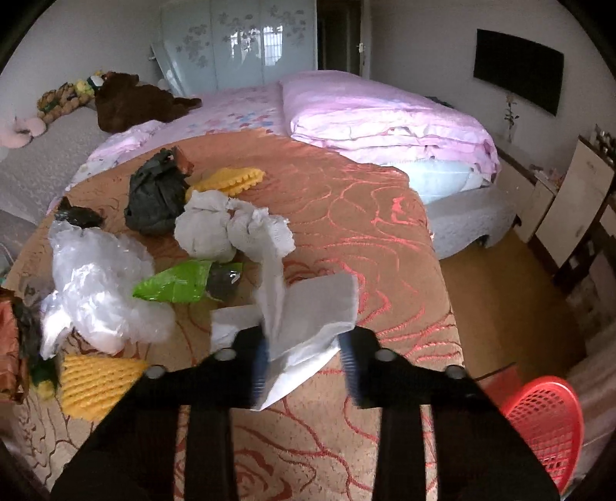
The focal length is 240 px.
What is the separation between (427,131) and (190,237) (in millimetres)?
769

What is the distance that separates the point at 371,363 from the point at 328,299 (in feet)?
0.13

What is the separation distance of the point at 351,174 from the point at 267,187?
9.6 centimetres

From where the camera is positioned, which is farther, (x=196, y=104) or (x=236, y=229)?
(x=196, y=104)

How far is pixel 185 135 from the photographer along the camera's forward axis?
2.706ft

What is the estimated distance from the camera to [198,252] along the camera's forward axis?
148 millimetres

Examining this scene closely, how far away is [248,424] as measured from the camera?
0.317 ft

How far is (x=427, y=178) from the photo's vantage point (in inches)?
27.23

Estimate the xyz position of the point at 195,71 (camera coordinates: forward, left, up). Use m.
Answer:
(2.408, 1.605, 2.654)

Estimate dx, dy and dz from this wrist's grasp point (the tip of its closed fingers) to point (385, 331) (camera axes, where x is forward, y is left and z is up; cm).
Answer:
(0.3, -4.7, -1.0)

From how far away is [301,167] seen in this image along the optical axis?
272mm

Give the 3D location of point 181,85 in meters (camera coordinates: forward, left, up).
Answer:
(2.500, 1.841, 2.494)

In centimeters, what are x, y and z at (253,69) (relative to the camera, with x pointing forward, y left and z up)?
(259.5, 76.1, 266.0)

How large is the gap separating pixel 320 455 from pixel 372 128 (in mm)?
720

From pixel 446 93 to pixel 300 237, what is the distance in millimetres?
2703

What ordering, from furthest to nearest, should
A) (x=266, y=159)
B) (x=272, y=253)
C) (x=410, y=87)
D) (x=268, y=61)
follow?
(x=268, y=61)
(x=410, y=87)
(x=266, y=159)
(x=272, y=253)

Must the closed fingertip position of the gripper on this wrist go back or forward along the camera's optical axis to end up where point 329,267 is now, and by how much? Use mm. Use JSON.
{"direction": "forward", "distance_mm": 37}

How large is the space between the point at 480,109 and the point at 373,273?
7.636 feet

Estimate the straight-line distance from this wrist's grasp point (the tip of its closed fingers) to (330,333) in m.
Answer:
0.03

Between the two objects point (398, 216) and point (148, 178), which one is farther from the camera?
point (398, 216)

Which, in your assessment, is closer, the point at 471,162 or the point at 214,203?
the point at 214,203

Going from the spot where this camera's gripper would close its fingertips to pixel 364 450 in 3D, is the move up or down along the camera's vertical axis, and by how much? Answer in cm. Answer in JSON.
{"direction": "down", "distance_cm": 6.2}

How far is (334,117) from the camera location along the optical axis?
580 mm

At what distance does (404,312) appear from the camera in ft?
0.46

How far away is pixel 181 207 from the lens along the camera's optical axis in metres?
0.17

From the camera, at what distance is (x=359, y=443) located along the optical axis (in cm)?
8.9

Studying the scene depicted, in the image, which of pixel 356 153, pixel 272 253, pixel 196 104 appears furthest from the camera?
pixel 196 104
